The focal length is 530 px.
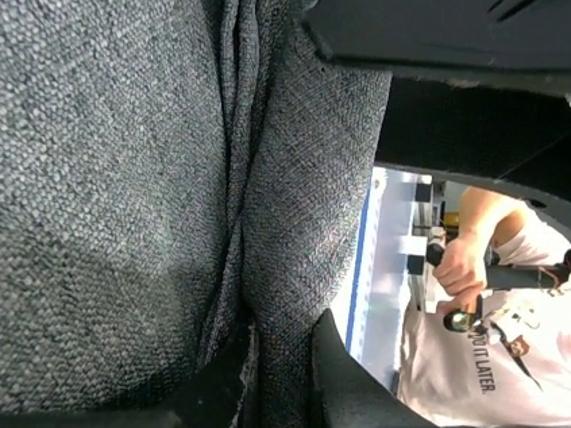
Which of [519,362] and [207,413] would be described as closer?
[207,413]

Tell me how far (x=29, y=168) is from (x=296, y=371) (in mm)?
84

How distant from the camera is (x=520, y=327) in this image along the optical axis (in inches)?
37.68

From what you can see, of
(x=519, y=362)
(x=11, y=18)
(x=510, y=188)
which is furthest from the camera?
(x=519, y=362)

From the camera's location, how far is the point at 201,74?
13.1 cm

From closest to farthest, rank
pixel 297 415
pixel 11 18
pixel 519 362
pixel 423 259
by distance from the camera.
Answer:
pixel 11 18 < pixel 297 415 < pixel 423 259 < pixel 519 362

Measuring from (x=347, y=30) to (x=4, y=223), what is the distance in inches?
3.11

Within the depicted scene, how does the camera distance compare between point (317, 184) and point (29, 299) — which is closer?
point (29, 299)

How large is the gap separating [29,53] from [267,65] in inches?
3.24

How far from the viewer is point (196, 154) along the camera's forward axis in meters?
0.131

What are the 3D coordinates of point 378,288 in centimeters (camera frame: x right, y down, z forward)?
(8.4, 6.8, 48.4)

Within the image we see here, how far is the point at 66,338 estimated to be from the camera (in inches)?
3.34

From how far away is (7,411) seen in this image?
2.85 inches

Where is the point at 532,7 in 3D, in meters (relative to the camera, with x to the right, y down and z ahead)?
(0.050, -0.042, 0.112)

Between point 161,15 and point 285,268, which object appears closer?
point 161,15

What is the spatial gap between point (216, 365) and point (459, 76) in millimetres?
78

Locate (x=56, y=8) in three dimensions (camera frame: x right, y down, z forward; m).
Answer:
(-0.034, -0.030, 0.080)

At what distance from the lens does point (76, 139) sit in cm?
8.6

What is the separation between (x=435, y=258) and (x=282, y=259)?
28.35 inches

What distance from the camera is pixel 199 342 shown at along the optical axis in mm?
140

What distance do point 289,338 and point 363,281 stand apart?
0.254m

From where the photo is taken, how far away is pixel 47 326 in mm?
80

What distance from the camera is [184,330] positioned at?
0.128 m
